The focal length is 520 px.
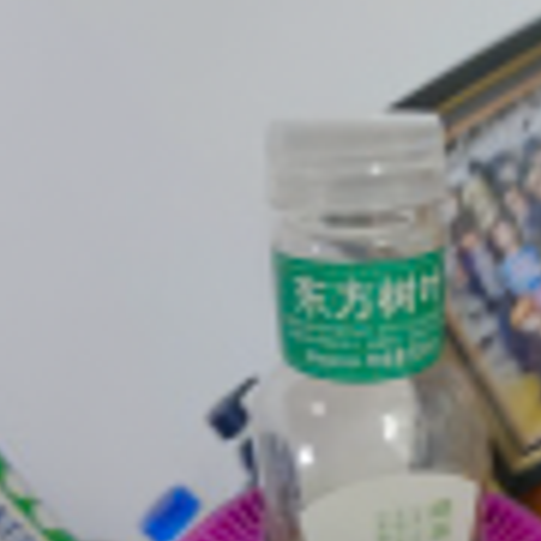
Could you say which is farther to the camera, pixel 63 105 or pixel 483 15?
pixel 63 105

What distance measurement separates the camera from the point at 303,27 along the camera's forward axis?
43.2 centimetres

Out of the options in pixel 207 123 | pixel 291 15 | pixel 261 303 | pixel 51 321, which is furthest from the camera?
pixel 51 321

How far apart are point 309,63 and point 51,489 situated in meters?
0.672

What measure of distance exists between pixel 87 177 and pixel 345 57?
288mm

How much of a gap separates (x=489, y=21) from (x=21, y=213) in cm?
52.9

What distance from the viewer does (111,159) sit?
514mm

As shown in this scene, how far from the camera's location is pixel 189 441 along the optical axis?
1.913 ft

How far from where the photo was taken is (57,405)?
2.060 ft

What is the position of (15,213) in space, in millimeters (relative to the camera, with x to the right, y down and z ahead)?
(-306, -68, 566)

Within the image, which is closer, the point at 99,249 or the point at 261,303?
the point at 261,303

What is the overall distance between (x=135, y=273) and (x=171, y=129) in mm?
153

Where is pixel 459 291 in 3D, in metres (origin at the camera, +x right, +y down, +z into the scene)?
(0.152, 0.017, 0.406)

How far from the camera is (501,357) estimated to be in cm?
40.0

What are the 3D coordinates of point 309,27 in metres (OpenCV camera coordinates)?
(0.027, -0.216, 0.431)

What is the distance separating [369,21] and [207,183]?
0.210 m

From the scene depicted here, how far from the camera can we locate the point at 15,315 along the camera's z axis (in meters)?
0.608

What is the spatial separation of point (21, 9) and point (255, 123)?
333mm

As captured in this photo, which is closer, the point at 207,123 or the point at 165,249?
the point at 207,123

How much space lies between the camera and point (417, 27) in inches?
15.98

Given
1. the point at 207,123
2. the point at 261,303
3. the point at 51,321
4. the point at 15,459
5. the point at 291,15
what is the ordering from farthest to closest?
1. the point at 15,459
2. the point at 51,321
3. the point at 261,303
4. the point at 207,123
5. the point at 291,15

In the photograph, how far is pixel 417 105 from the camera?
1.235 ft

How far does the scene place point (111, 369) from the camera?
23.01 inches
